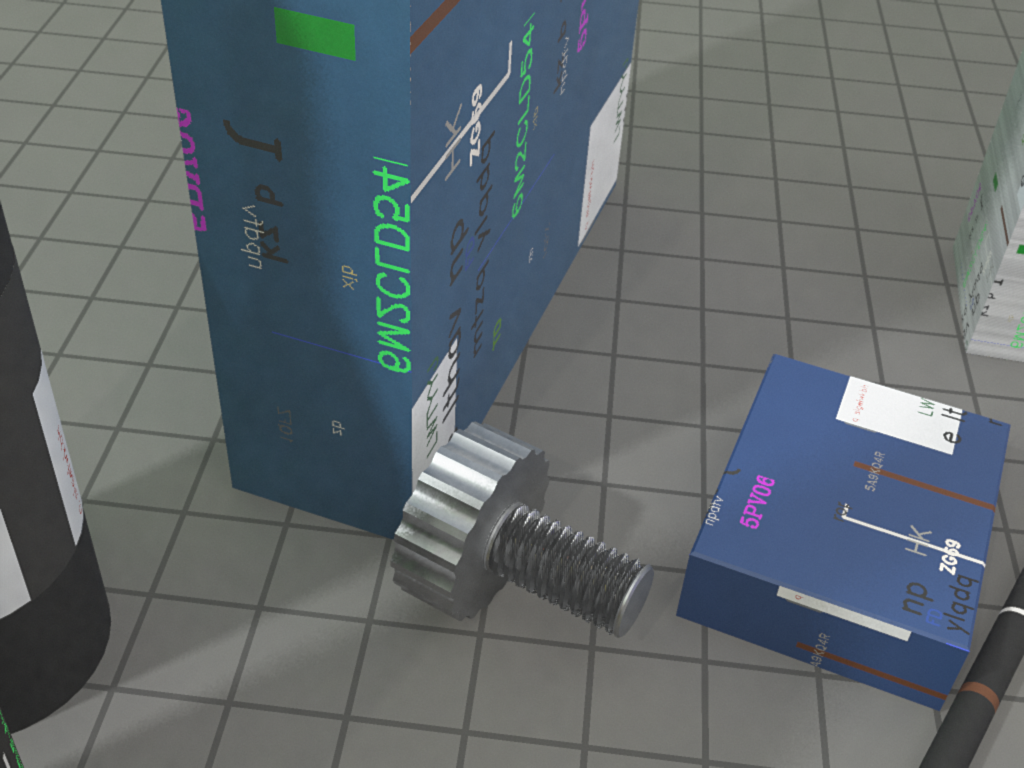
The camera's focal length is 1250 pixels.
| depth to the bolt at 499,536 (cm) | 30.9 |
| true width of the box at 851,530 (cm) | 6.9 |
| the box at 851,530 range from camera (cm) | 32.2 |
